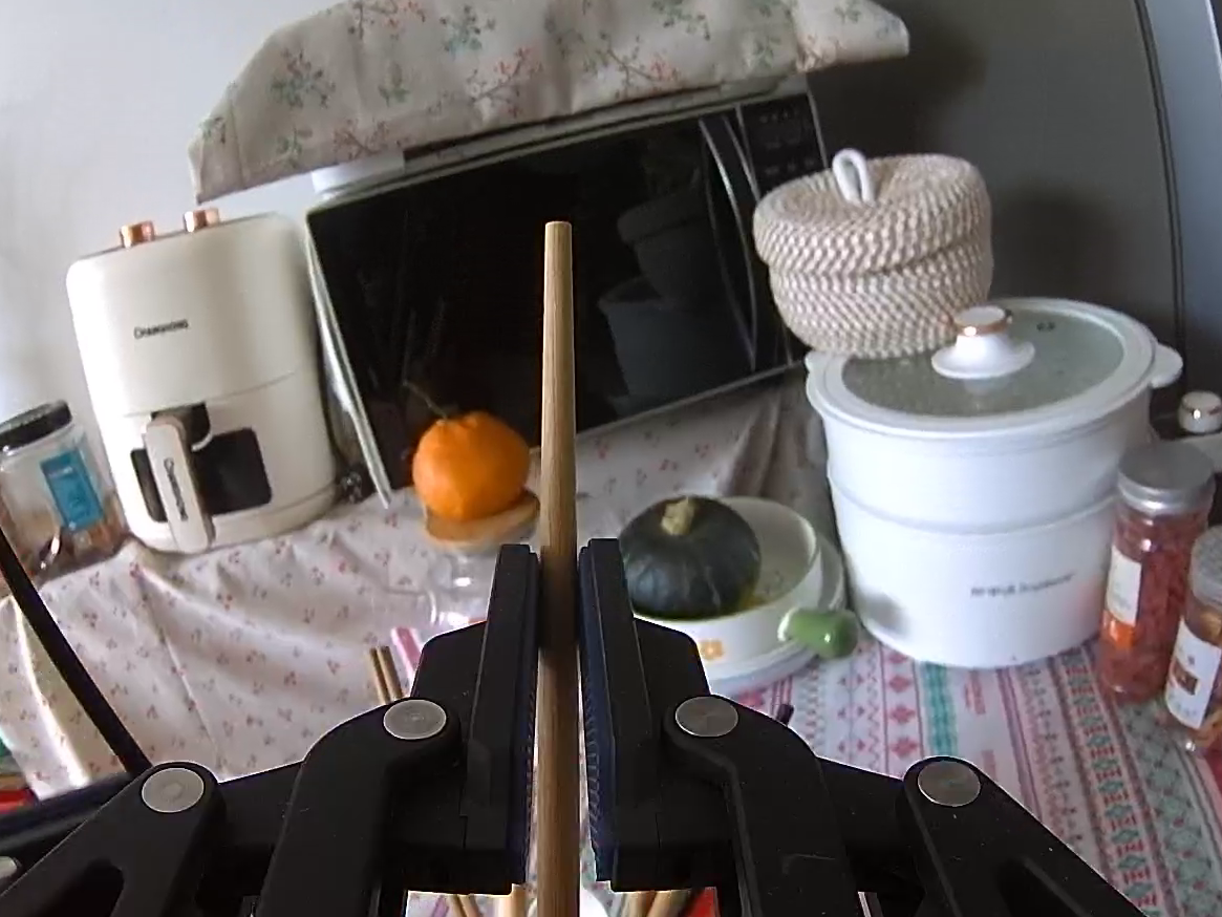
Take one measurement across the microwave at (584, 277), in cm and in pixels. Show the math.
Physical size: about 26.7 cm
Edge pixels: (537, 124), (628, 417)
Size in pixels = sqrt((628 - 537)^2 + (417 - 124)^2) = 307 px
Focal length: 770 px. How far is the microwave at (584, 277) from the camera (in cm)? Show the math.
Depth = focal length * physical size / size in pixels = 770 * 26.7 / 307 = 67.0 cm
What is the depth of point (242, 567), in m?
0.664
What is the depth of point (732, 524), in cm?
50.4
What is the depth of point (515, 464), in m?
0.540
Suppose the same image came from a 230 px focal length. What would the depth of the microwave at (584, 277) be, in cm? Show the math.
Depth = focal length * physical size / size in pixels = 230 * 26.7 / 307 = 20.0 cm
